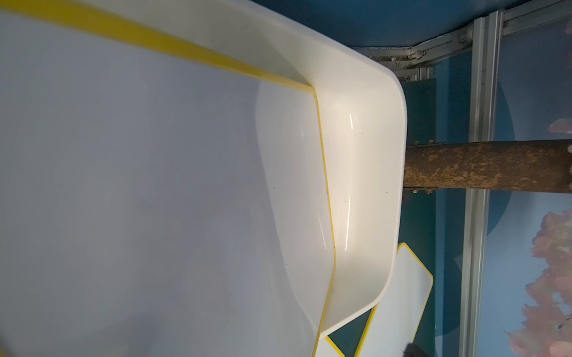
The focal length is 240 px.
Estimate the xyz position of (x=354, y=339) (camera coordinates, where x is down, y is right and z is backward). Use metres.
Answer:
(0.252, 0.114, -0.385)

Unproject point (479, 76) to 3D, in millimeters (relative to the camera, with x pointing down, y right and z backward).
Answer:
(-149, 305, -408)

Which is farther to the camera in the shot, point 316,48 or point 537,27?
point 537,27

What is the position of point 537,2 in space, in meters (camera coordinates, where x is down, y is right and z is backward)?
(-0.216, 0.334, -0.355)

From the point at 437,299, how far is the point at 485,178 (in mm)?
441

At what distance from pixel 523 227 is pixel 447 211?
122 mm

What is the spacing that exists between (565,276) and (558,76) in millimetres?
270

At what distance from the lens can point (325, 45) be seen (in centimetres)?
20.7

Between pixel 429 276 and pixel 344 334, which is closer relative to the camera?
pixel 344 334

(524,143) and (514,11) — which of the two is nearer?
(524,143)

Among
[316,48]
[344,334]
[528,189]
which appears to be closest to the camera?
[316,48]

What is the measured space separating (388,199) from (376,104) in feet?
0.32

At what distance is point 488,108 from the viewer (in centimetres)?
41.3

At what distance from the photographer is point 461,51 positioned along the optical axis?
42.0 centimetres

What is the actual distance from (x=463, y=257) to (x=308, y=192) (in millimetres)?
419

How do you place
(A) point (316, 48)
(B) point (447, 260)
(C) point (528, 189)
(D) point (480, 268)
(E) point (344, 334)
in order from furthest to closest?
(B) point (447, 260) > (D) point (480, 268) > (E) point (344, 334) > (C) point (528, 189) > (A) point (316, 48)

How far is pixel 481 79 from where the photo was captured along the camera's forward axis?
1.346ft

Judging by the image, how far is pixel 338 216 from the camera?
1.041 ft

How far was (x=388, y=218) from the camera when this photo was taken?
0.906ft

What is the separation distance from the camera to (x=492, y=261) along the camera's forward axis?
20.27 inches

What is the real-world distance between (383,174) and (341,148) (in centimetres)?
5.8

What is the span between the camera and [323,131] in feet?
0.97

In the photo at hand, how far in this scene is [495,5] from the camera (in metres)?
0.36
